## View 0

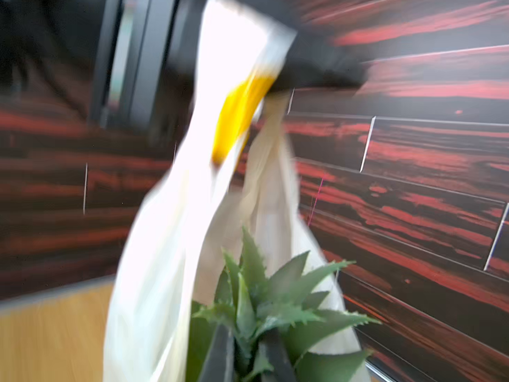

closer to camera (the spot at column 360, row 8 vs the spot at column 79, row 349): The spot at column 79, row 349
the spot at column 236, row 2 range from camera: 8cm
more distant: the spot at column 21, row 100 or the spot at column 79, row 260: The spot at column 79, row 260
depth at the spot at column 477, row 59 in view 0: 42cm
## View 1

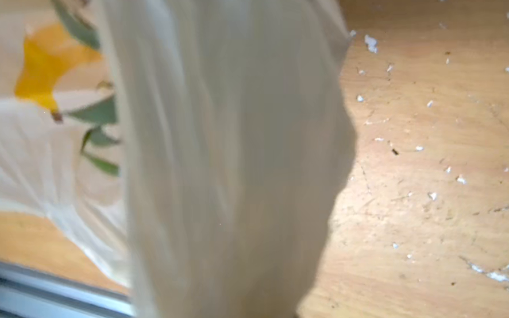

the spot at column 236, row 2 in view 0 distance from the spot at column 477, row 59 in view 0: 53cm
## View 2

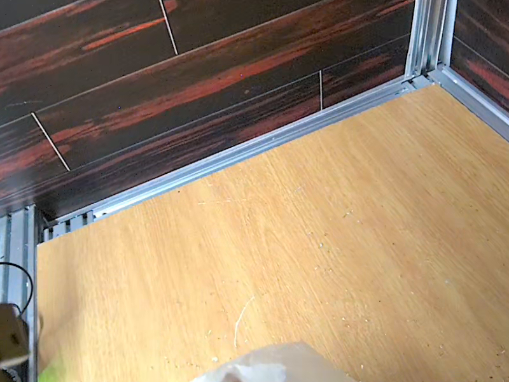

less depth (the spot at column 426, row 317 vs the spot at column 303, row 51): The spot at column 426, row 317
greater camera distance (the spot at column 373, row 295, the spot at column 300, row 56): The spot at column 300, row 56
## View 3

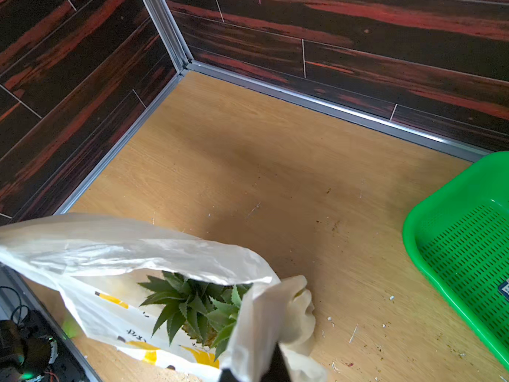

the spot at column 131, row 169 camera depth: 67cm
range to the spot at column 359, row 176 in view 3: 54cm
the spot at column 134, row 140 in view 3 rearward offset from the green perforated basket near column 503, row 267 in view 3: 29cm
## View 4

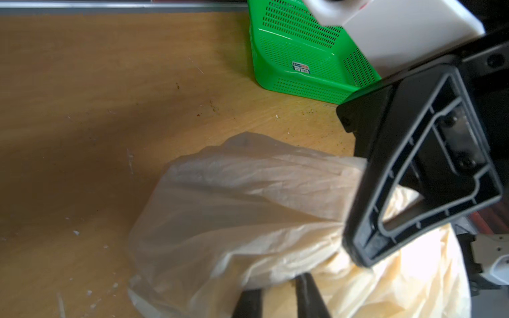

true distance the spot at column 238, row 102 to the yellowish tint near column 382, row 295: 43cm
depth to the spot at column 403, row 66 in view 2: 81cm
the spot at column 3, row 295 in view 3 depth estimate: 58cm
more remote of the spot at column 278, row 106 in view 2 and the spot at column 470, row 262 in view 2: The spot at column 278, row 106 in view 2
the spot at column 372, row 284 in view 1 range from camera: 27cm
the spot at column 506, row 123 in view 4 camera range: 8cm
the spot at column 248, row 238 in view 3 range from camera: 53cm
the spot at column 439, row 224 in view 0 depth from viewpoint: 45cm
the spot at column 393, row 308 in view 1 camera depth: 27cm
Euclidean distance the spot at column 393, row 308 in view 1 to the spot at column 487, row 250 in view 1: 7cm
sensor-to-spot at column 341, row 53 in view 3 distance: 52cm
